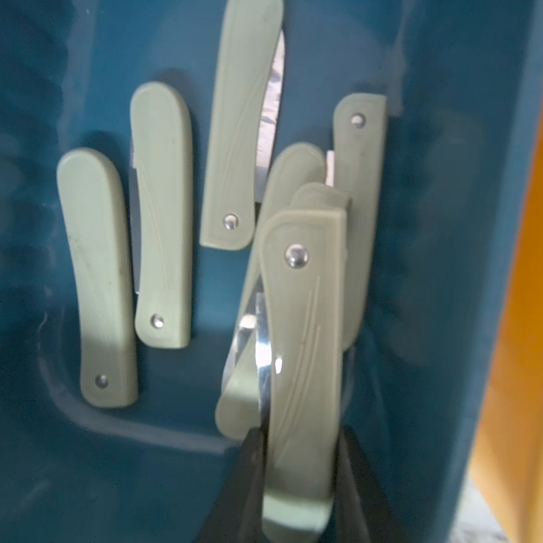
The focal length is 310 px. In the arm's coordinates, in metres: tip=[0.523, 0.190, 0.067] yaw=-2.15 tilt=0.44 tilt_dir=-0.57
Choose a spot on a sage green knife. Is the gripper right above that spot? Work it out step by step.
Sage green knife: pixel (303, 352)
Going straight down, the gripper lands at: (302, 443)
Offset right in the picture: about 0.000 m
Offset up in the picture: about 0.031 m
Picture right, in the arm's axes = (cos(yaw), sin(yaw)) = (cos(-2.15), sin(-2.15)) = (-0.547, -0.837)
Picture up, in the arm's axes = (-sin(yaw), cos(yaw)) = (0.837, -0.547)
Move = offset right * picture right + offset up * picture up = 0.000 * (-0.547, -0.837) + 0.031 * (0.837, -0.547) = (0.026, -0.017) m
Goal = tip + move = (0.523, 0.190) + (0.026, -0.017) = (0.549, 0.173) m
Length of the move = sqrt(0.026^2 + (-0.017)^2) = 0.031 m
Lined up (within 0.02 m)? 0.031 >= 0.02, so no
